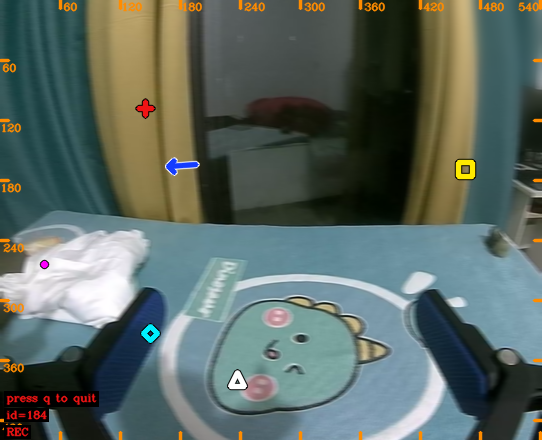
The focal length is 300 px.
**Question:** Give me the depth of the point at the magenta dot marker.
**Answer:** 37.3 centimeters

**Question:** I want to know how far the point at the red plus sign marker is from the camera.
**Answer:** 57.7 centimeters

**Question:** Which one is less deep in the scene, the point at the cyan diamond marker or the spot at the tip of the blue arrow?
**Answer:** the point at the cyan diamond marker

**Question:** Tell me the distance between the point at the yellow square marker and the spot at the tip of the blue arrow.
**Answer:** 85.6 centimeters

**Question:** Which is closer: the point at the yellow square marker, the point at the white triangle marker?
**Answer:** the point at the white triangle marker

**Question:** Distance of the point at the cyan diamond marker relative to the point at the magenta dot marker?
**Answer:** 42.5 centimeters

